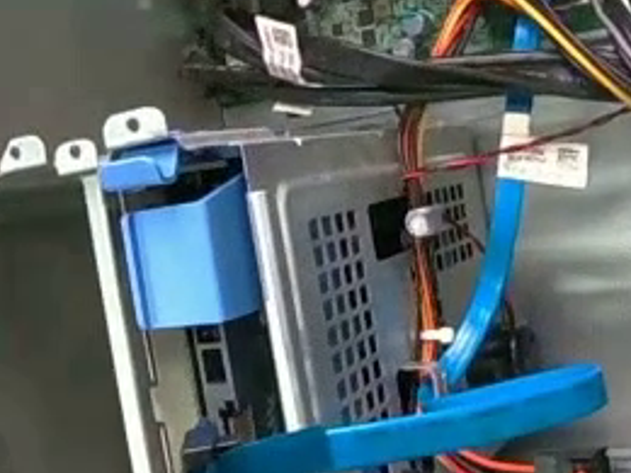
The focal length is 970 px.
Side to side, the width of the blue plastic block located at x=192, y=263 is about 0.028 m.
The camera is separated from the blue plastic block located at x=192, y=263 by 0.207 m.
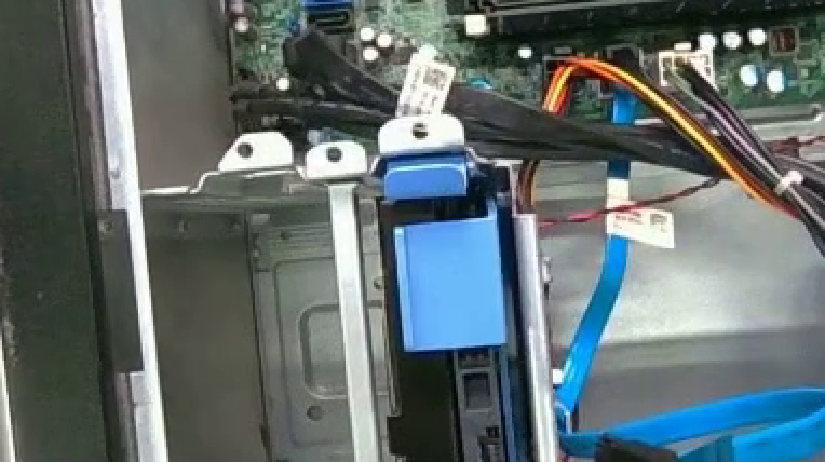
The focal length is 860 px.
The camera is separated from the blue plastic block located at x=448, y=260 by 0.176 m.
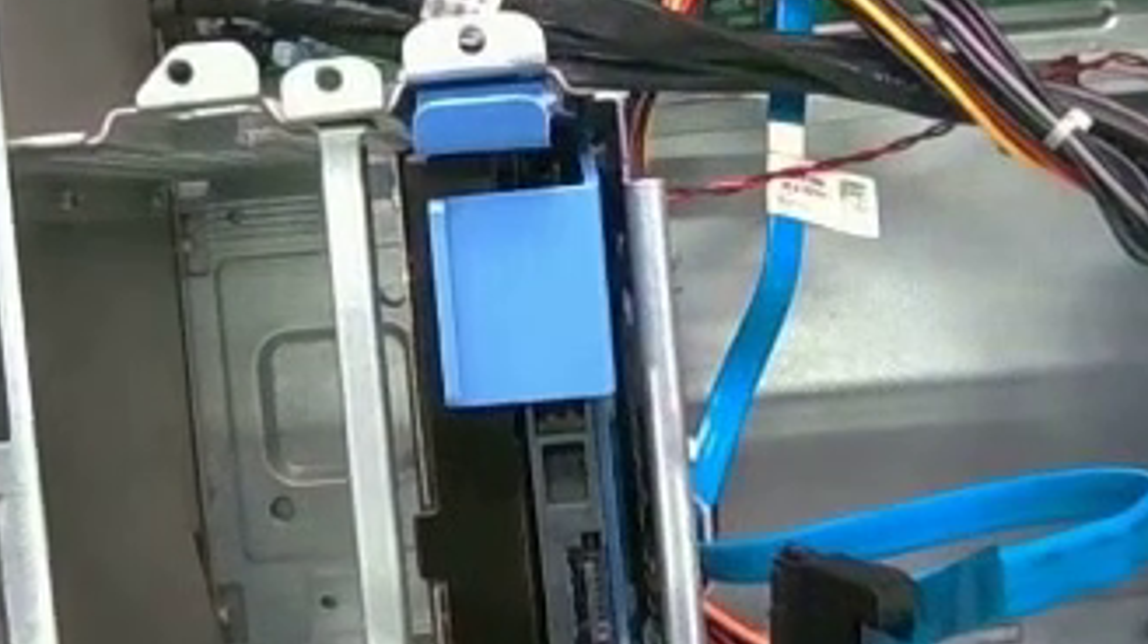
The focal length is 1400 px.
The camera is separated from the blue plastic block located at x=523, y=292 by 0.172 m.
